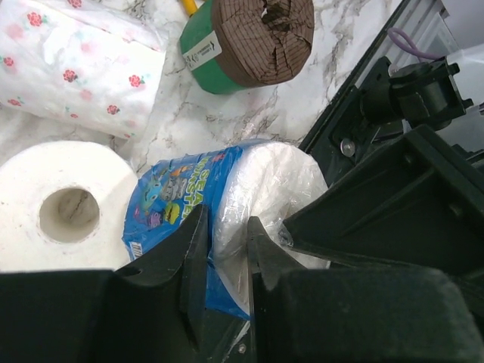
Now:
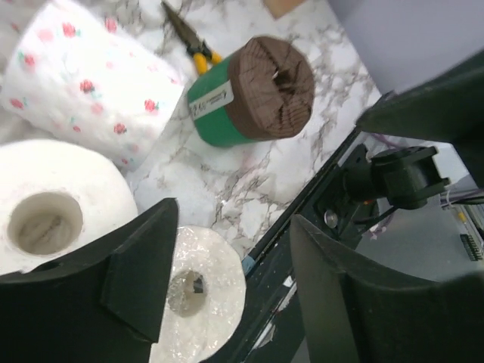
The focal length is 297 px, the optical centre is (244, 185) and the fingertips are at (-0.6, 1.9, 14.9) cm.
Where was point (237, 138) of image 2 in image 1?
[235, 87]
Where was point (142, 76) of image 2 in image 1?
[120, 50]
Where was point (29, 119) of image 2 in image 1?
[31, 112]
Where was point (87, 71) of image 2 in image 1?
[65, 59]
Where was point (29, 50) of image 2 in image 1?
[4, 51]
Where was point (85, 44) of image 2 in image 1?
[54, 30]
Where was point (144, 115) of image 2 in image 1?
[132, 92]
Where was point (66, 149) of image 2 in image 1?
[65, 147]
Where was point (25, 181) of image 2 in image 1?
[40, 185]
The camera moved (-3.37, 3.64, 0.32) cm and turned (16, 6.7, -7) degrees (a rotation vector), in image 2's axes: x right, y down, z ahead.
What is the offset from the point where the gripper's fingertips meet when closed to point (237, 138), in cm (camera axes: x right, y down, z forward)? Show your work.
Same point in image 1: (235, 87)
Lens distortion: small
Without the rotation = (235, 87) rotated by (-16, -6.7, 7) degrees = (208, 170)
Disparity in y = 170 - 138 = 32 px
Pixels from centre = 170 - 185 = -15 px
Depth = (focal length * move down - pixels from centre * move ahead) / disparity = (297 * 3.64 - (-15) * 0.32) / 32 = (1081.08 - (-4.8)) / 32 = 1085.88 / 32 = 33.9 cm
Right of the camera = (x - centre x) * depth / focal length = (237 - 244) * 33.9 / 297 = -0.8 cm
Down from the camera = (y - centre y) * depth / focal length = (138 - 185) * 33.9 / 297 = -5.4 cm
Offset = (right, down, depth) - fingertips = (-0.8, -5.4, 33.9) - (-0.6, 1.9, 14.9) = (-0.2, -7.3, 19.0) cm
Between the fingers? no
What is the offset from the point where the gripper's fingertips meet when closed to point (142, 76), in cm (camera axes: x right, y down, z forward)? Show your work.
Same point in image 1: (120, 50)
Lens distortion: small
Without the rotation = (120, 50) rotated by (-16, -6.7, 7) degrees = (103, 121)
Disparity in y = 121 - 76 = 45 px
Pixels from centre = 121 - 185 = -64 px
Depth = (focal length * move down - pixels from centre * move ahead) / disparity = (297 * 3.64 - (-64) * 0.32) / 45 = (1081.08 - (-20.48)) / 45 = 1101.56 / 45 = 24.5 cm
Right of the camera = (x - centre x) * depth / focal length = (142 - 244) * 24.5 / 297 = -8.4 cm
Down from the camera = (y - centre y) * depth / focal length = (76 - 185) * 24.5 / 297 = -9.0 cm
Offset = (right, down, depth) - fingertips = (-8.4, -9.0, 24.5) - (-0.6, 1.9, 14.9) = (-7.8, -10.9, 9.6) cm
Between the fingers? no
